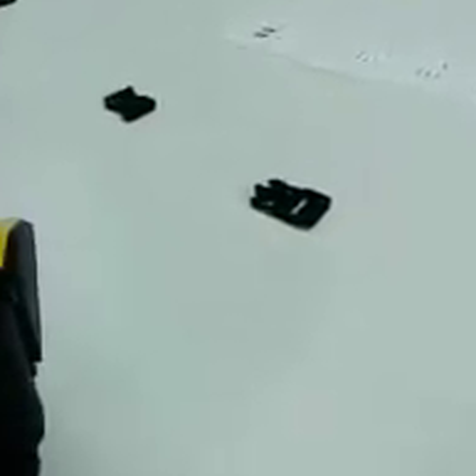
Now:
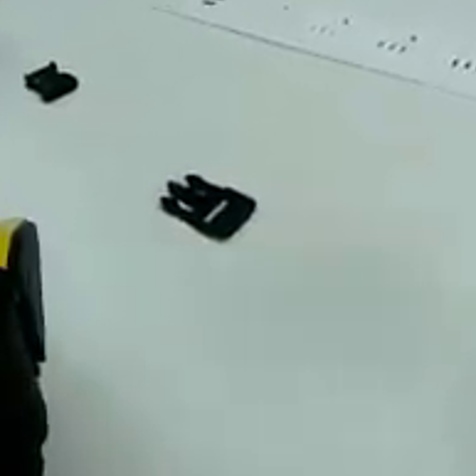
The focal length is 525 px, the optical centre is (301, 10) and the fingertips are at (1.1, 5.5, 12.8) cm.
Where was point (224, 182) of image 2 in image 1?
[297, 187]
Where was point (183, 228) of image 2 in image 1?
[244, 229]
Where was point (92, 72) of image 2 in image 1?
[166, 95]
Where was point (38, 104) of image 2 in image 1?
[116, 123]
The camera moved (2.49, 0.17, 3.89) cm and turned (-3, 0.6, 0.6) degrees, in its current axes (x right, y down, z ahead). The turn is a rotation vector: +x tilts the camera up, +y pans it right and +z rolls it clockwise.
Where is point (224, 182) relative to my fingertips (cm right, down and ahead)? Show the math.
Same point in image 1: (297, 187)
Lens distortion: too large to triangulate
Depth by eye ≈ 18.9 cm
Right of the camera ≈ -2.9 cm
Down from the camera ≈ 6.5 cm
Offset = (right, down, depth) - fingertips = (-2.9, 6.5, 18.9) - (1.1, 5.5, 12.8) = (-4.0, 1.0, 6.1) cm
If I closed now, would that point be between the fingertips? no
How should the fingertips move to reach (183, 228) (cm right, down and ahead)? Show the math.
Same point in image 1: (244, 229)
Lens distortion: too large to triangulate
Depth by eye ≈ 16.6 cm
Right of the camera ≈ -4.0 cm
Down from the camera ≈ 7.5 cm
Offset = (right, down, depth) - fingertips = (-4.0, 7.5, 16.6) - (1.1, 5.5, 12.8) = (-5.1, 2.0, 3.8) cm
If I closed now, would that point be between the fingertips? no
